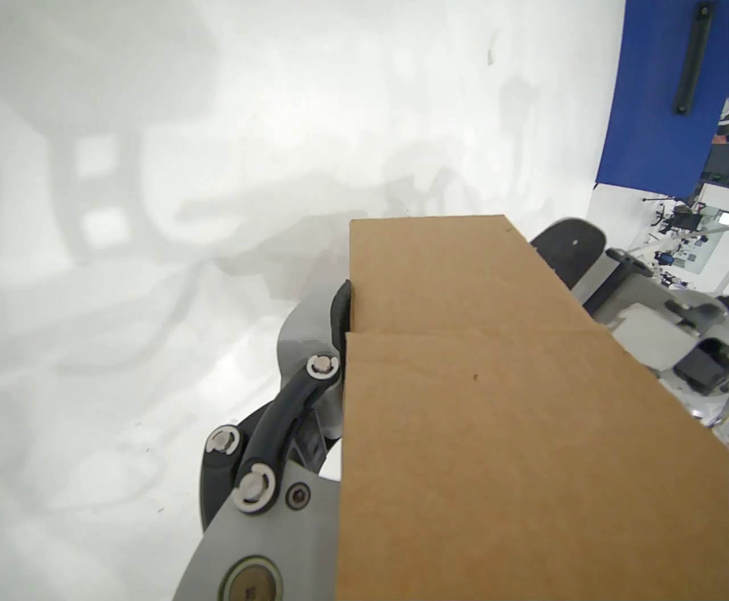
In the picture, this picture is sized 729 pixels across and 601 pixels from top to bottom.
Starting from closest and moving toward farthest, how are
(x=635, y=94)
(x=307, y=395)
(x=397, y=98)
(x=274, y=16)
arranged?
(x=307, y=395) → (x=274, y=16) → (x=397, y=98) → (x=635, y=94)

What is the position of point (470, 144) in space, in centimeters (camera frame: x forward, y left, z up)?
(20.9, -9.1, 12.9)

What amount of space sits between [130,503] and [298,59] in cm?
26.8

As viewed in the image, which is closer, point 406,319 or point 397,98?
point 406,319

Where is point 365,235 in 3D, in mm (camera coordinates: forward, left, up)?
(131, -5, 35)

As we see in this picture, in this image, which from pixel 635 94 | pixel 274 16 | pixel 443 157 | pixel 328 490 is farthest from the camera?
pixel 635 94

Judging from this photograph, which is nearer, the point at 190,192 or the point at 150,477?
the point at 190,192

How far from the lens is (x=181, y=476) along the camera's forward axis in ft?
0.580

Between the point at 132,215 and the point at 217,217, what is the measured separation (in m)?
0.033

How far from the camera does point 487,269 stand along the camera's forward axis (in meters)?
0.107

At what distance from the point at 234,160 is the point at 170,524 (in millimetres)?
249

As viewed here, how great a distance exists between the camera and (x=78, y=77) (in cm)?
7.9

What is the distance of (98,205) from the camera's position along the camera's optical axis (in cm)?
9.8

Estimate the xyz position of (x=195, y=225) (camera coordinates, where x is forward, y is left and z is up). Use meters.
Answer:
(0.122, 0.073, 0.038)

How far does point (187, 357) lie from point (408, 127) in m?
0.190

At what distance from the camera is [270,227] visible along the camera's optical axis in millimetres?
144

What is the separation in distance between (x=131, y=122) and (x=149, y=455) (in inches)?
6.81

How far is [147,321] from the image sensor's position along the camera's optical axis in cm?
12.7

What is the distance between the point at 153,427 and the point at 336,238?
155 millimetres

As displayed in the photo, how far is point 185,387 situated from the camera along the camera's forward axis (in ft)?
0.503

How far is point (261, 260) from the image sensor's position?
0.488ft

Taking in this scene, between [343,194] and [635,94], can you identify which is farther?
[635,94]

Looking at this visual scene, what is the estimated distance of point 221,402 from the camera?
173 millimetres
